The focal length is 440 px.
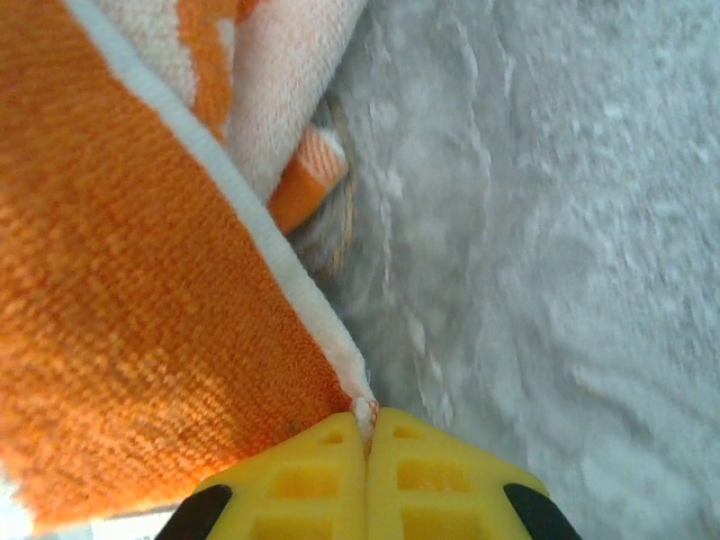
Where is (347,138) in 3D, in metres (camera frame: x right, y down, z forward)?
(-0.003, -0.029, 0.098)

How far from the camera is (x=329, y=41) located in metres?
0.09

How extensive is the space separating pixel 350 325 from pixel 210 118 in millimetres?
51

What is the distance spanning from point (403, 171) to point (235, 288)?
44 millimetres

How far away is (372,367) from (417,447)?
2.6 cm

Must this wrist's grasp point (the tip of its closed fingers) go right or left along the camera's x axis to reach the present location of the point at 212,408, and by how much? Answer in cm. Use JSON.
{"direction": "left", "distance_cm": 2.7}

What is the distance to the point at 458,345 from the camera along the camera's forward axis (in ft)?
0.32

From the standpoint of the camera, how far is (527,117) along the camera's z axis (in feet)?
0.31

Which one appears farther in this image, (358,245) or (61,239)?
(358,245)

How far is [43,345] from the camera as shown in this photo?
0.06m

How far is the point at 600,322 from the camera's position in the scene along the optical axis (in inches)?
3.67

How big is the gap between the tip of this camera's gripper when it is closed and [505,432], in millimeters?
31

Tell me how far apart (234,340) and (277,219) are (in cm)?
3.0

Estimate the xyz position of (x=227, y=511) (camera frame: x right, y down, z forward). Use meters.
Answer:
(-0.018, 0.032, 0.058)

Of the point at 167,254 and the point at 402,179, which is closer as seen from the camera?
the point at 167,254

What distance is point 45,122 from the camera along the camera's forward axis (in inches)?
2.50

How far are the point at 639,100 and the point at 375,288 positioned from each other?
0.07 m

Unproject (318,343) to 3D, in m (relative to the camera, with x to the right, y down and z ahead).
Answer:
(-0.009, 0.015, 0.089)

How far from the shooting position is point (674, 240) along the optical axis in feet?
0.30

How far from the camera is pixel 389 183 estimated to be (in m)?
0.10

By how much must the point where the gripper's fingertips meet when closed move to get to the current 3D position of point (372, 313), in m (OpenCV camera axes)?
(0.001, -0.026, 0.005)

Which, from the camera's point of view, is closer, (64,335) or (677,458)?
(64,335)

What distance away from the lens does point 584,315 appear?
0.09 meters

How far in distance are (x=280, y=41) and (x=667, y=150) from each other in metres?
0.08
